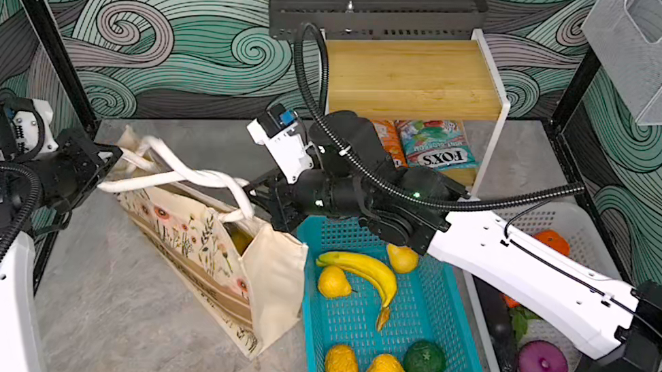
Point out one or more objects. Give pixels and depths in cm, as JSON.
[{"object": "green avocado", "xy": [424, 362], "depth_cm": 80.7}, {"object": "single yellow banana", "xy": [369, 268], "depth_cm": 91.3}, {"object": "small yellow pear", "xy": [333, 281], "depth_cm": 90.9}]
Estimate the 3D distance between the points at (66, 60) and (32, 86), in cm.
10.8
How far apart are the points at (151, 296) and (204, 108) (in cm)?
49.5
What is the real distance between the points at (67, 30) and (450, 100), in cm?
82.5
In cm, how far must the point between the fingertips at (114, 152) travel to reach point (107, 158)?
3.6
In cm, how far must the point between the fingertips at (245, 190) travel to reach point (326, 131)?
22.7
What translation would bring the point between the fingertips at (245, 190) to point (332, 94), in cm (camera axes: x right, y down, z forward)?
12.8, -14.9, 13.1
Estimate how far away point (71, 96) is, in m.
1.176
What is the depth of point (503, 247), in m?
0.470
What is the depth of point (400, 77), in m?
0.837
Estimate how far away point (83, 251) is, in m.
0.992
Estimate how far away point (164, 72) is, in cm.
115.4
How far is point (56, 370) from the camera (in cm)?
85.9
